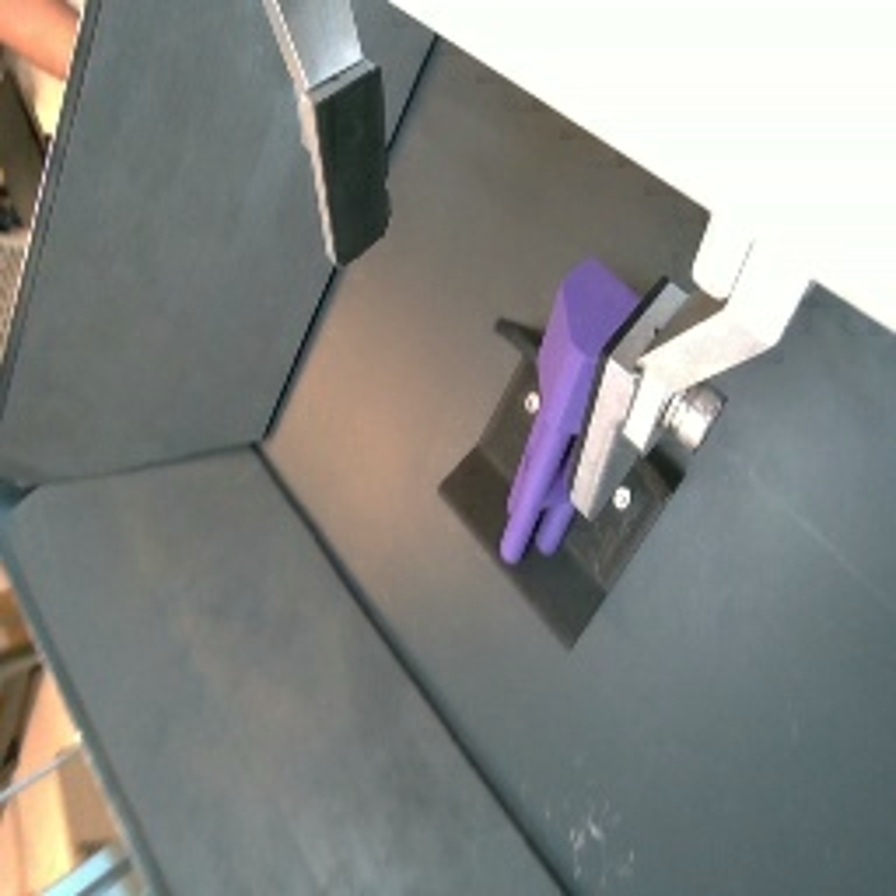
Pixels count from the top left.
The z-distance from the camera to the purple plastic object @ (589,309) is ten inches.
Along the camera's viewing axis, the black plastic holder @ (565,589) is fourteen inches out.
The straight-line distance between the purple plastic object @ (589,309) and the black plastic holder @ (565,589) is six inches.
